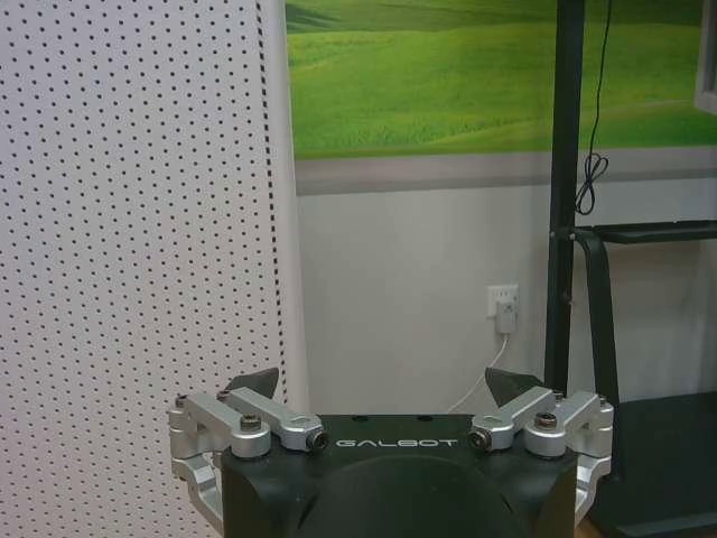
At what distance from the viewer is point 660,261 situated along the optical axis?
119.9 cm

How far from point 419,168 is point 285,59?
59.2cm

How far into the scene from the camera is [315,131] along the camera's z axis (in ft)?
3.42

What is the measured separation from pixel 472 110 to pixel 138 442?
0.98m

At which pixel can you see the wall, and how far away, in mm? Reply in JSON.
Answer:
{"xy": [383, 387], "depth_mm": 1177}

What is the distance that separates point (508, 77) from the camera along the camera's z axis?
1.07 m

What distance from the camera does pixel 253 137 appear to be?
0.54m

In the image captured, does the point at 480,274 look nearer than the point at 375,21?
No

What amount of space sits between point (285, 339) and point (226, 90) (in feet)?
1.05

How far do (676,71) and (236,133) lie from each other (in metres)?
1.17

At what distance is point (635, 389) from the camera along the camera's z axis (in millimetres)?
1257

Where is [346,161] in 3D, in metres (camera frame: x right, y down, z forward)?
(-0.032, -0.273, 1.064)

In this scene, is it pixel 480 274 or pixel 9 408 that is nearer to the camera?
pixel 9 408

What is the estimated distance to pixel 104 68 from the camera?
50.6 centimetres

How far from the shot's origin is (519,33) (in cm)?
105.5

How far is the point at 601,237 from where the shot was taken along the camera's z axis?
0.91 metres

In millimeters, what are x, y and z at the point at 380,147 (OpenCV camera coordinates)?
(49, -309, 1066)

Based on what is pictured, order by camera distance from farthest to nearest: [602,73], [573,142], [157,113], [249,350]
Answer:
[602,73] → [573,142] → [249,350] → [157,113]
